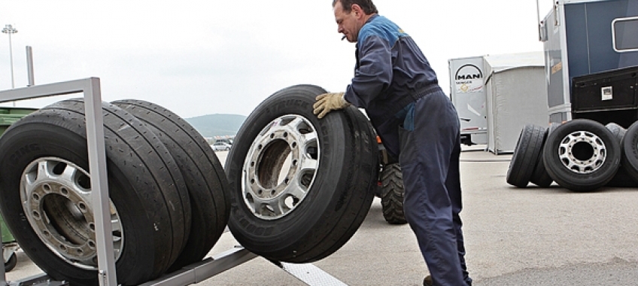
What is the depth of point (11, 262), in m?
4.98
